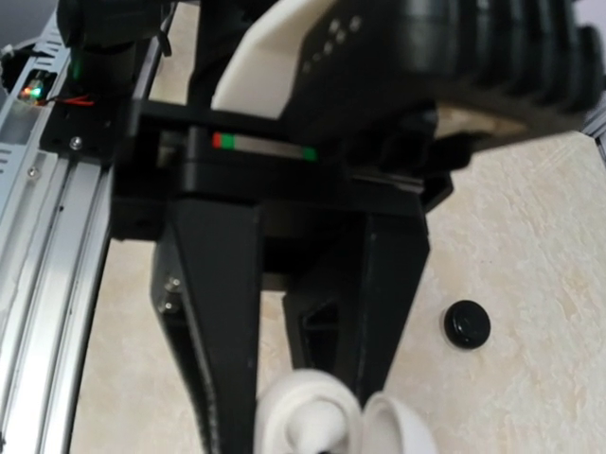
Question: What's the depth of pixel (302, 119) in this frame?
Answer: 0.087 meters

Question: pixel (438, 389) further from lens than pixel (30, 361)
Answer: yes

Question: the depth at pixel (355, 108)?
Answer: 0.070 meters

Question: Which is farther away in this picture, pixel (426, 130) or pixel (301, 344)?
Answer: pixel (301, 344)

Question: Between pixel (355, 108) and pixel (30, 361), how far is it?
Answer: 0.342 meters

